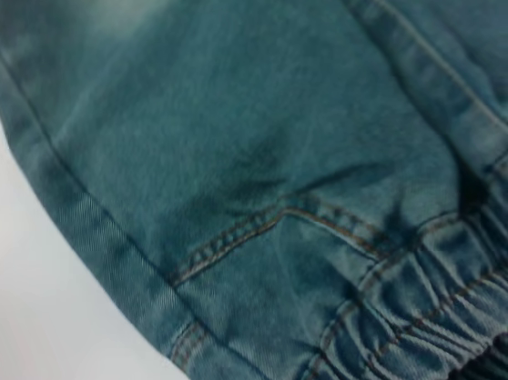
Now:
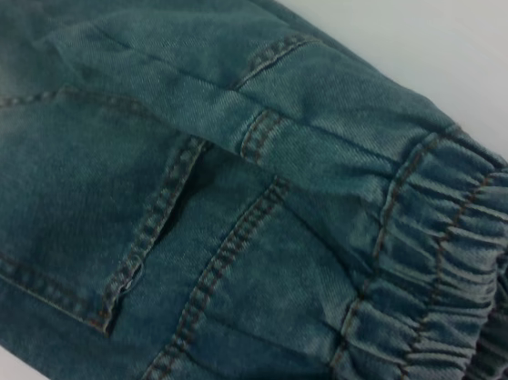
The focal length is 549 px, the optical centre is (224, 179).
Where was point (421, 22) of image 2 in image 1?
out of view
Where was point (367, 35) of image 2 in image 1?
out of view
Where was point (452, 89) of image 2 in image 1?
out of view
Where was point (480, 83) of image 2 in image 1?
out of view
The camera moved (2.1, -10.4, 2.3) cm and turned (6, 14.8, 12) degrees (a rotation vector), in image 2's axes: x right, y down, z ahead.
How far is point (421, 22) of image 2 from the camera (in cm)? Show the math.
In image 1: out of view, so can't triangulate
Depth by eye: about 28.1 cm
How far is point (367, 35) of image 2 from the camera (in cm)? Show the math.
In image 1: out of view, so can't triangulate
Depth by eye: about 28.5 cm
